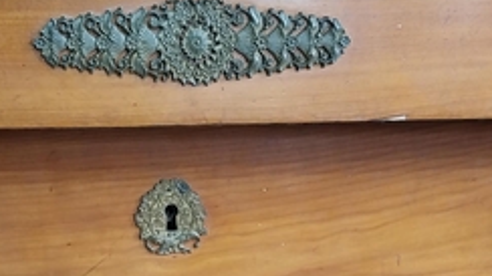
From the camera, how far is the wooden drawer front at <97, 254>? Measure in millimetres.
Looks like 1076 mm.
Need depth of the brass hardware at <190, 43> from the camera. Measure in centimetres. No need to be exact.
98 cm, roughly.
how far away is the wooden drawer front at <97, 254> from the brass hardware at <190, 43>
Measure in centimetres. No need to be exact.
Estimated: 22 cm.
